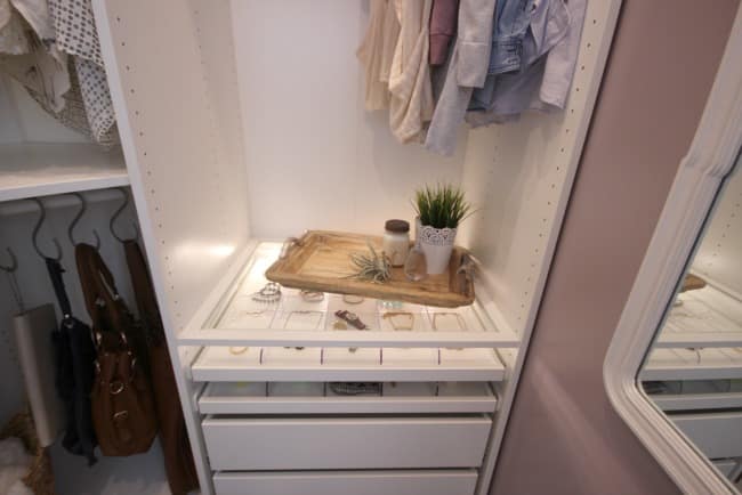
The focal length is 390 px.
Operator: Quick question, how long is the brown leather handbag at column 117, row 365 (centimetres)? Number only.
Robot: 48.4
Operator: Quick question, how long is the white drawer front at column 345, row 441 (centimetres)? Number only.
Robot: 66.0
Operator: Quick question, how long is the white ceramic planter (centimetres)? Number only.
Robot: 11.9
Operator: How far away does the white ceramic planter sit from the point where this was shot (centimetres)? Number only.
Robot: 99.9
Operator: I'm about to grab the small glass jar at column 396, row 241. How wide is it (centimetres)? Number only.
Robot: 6.7
